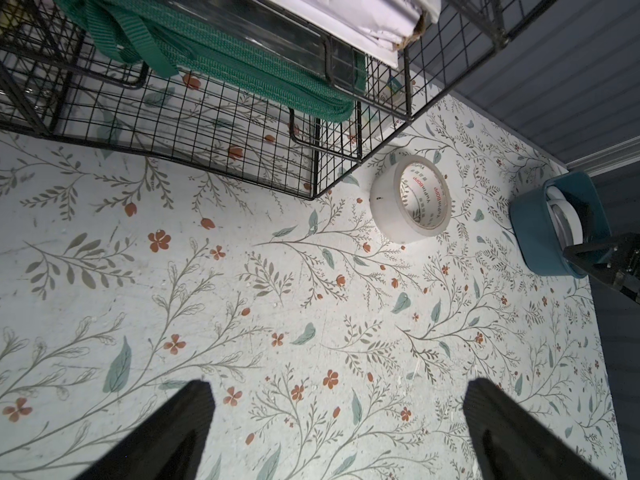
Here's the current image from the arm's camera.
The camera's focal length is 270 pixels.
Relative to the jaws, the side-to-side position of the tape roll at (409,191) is ten centimetres right.
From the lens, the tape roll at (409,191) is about thirty-eight centimetres away.
